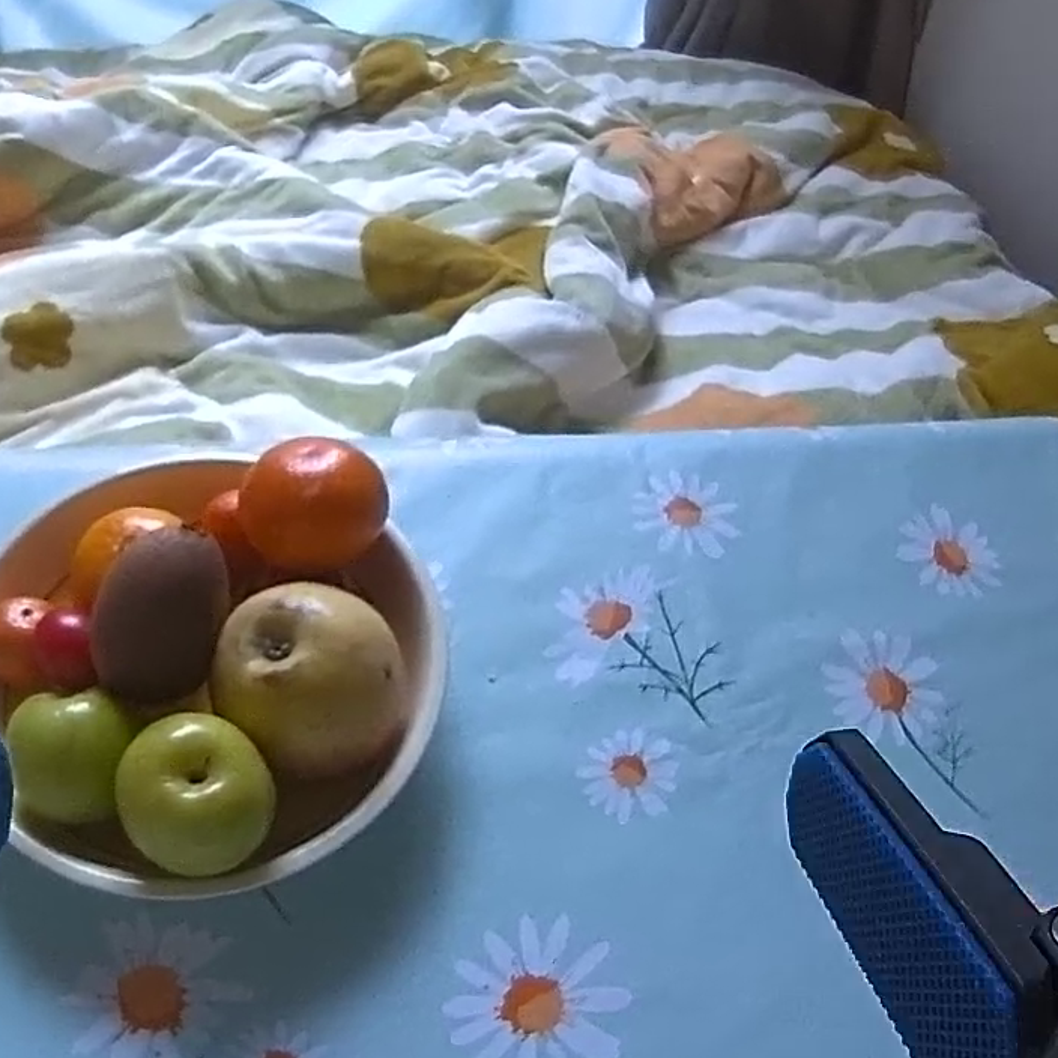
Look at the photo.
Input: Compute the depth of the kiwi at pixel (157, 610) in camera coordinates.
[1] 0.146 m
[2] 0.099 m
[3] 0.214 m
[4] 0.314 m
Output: 4
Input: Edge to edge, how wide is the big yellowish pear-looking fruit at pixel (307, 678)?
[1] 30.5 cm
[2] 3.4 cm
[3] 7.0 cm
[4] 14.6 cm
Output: 3
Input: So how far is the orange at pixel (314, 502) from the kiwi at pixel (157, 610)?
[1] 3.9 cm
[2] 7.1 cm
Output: 2
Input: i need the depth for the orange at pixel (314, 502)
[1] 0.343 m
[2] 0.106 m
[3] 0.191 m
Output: 1
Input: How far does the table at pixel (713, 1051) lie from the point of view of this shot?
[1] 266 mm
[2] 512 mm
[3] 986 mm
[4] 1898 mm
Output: 1
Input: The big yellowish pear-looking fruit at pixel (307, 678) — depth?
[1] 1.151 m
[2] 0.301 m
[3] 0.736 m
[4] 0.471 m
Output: 2
